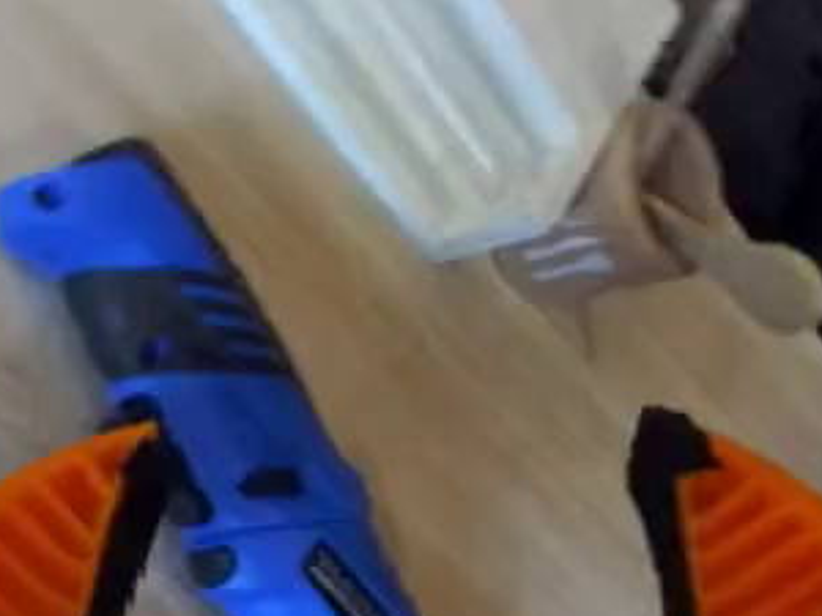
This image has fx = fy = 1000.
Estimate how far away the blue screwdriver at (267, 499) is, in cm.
26.1
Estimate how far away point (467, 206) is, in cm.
32.8
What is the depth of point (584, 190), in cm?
33.3
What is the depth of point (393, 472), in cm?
33.0
